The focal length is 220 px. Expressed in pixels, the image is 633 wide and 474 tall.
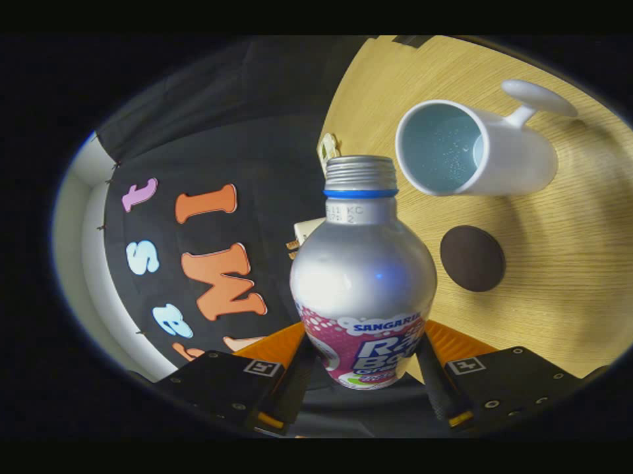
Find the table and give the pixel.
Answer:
(589,263)

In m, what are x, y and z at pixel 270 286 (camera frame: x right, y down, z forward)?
(-0.150, 0.175, 0.654)

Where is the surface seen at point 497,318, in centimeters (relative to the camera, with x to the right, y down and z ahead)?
(16.5, 8.8, 13.5)

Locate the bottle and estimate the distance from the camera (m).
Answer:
[362, 276], 0.073 m

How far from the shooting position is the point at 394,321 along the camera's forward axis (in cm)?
7.4

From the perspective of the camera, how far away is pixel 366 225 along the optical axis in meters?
0.081

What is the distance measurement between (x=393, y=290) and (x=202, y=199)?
2.285 ft

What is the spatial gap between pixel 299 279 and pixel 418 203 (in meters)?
0.194

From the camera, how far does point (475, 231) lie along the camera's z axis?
150mm

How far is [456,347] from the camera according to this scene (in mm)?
77

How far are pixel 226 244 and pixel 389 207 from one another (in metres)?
0.633

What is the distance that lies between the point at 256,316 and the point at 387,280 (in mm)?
677

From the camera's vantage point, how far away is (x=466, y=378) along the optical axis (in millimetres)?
48

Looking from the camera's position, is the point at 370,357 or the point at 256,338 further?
the point at 256,338

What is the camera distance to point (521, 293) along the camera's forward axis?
0.108m

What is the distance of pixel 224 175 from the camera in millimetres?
628

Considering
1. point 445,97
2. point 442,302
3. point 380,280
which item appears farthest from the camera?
point 442,302

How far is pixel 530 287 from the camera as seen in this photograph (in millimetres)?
99

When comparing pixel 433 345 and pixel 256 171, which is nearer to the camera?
pixel 433 345
